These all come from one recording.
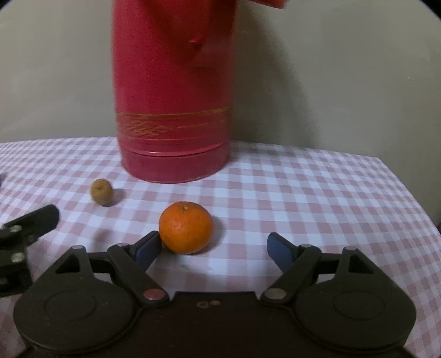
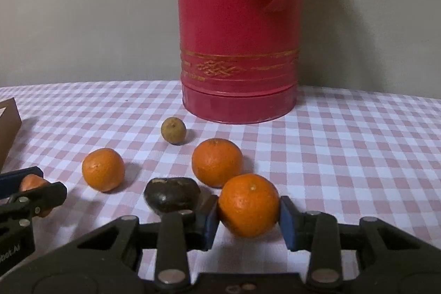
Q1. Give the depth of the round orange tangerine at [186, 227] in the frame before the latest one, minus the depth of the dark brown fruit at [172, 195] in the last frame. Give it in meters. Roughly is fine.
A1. -0.04 m.

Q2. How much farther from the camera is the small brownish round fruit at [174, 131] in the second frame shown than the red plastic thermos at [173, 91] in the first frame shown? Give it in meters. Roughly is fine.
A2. 0.08 m.

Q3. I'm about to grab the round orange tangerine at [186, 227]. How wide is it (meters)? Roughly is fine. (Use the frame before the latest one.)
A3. Roughly 0.04 m.

